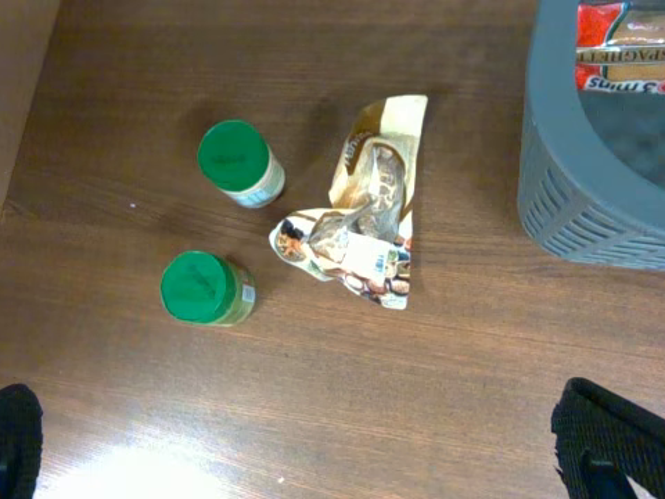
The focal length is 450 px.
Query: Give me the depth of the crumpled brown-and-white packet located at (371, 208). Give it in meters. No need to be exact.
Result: Approximately 0.44 meters
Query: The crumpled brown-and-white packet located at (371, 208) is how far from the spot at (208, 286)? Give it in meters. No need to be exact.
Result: Approximately 0.17 meters
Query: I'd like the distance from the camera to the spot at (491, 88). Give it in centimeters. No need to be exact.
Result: Approximately 48 centimeters
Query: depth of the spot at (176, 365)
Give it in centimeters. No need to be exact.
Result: Approximately 49 centimeters
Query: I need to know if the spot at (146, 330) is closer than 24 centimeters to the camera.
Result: No
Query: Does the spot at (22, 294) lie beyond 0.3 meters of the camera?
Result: Yes
